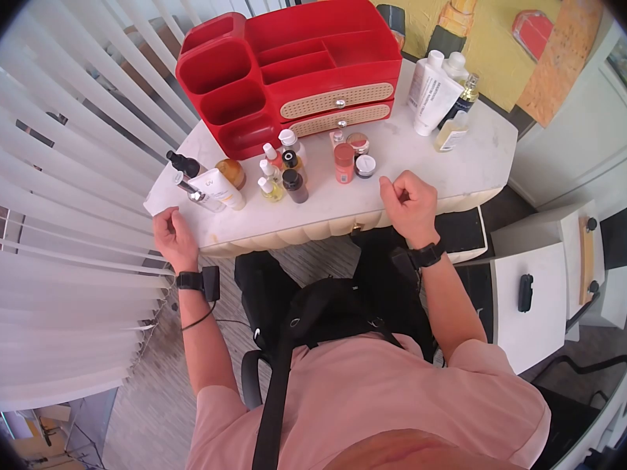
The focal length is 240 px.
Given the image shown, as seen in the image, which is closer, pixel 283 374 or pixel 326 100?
pixel 283 374

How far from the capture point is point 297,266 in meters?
1.13

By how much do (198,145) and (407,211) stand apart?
1.534 ft

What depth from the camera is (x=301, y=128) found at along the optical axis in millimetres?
408

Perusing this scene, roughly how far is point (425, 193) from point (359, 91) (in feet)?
0.65

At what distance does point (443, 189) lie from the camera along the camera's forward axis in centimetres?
41.7

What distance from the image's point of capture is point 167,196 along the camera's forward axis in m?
0.47

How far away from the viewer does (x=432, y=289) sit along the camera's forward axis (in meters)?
0.38

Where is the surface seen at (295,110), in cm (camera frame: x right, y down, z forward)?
(-3.0, -20.5, 36.0)

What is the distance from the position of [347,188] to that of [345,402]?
13.91 inches

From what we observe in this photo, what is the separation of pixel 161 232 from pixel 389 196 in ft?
1.40

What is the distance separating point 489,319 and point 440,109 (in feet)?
1.90

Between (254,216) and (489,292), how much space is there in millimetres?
653

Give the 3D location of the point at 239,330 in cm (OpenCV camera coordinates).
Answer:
(-36.7, 47.2, 107.8)

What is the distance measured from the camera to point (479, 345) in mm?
302

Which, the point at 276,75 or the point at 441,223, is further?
the point at 441,223

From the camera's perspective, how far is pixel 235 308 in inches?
43.04

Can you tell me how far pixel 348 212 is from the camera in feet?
1.42

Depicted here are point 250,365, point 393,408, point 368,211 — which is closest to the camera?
point 393,408

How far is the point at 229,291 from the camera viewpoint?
3.676 feet

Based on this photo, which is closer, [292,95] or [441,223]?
[292,95]

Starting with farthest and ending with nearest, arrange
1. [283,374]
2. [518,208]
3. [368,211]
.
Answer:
[518,208], [368,211], [283,374]

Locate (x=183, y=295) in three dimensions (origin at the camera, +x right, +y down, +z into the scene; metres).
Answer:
(-0.252, 0.118, 0.406)
